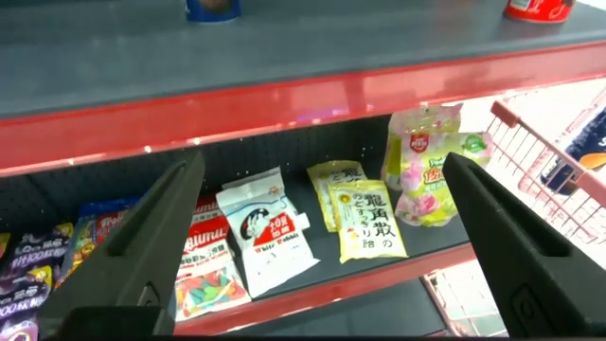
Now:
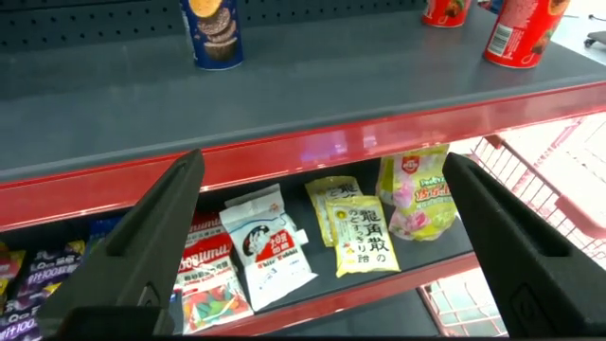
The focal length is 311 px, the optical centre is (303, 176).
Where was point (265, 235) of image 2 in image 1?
[264, 218]
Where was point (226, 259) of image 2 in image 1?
[223, 242]
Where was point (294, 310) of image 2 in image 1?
[293, 297]
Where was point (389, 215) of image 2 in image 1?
[395, 200]
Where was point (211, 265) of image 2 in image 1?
[206, 249]
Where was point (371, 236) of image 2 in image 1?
[376, 220]
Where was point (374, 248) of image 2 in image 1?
[380, 233]
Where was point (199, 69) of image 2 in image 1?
[192, 23]
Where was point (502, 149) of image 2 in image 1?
[517, 127]
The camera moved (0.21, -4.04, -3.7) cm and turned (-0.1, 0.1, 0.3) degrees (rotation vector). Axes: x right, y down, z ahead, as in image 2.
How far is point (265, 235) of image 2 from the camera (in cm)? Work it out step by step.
Match in image 1: (264, 218)
Lens distortion: small
Without the rotation = (264, 218) rotated by (0.1, -0.1, -0.3) degrees = (264, 218)
Disparity in y = 218 − 235 = -17 px
Pixels from centre = 218 − 176 = 42 px
Depth = (focal length × move down − pixels from centre × move ahead) ÷ disparity = (311 × (-4.04) − 42 × (-3.7)) ÷ (-17) = (-1256.44 − (-155.4)) ÷ (-17) = -1101.04 ÷ (-17) = 64.8 cm
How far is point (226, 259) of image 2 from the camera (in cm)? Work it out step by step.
Match in image 1: (223, 242)
Lens distortion: small
Without the rotation = (223, 242) rotated by (0.1, -0.1, -0.3) degrees = (223, 242)
Disparity in y = 242 − 259 = -17 px
Pixels from centre = 242 − 176 = 66 px
Depth = (focal length × move down − pixels from centre × move ahead) ÷ disparity = (311 × (-4.04) − 66 × (-3.7)) ÷ (-17) = (-1256.44 − (-244.2)) ÷ (-17) = -1012.24 ÷ (-17) = 59.5 cm
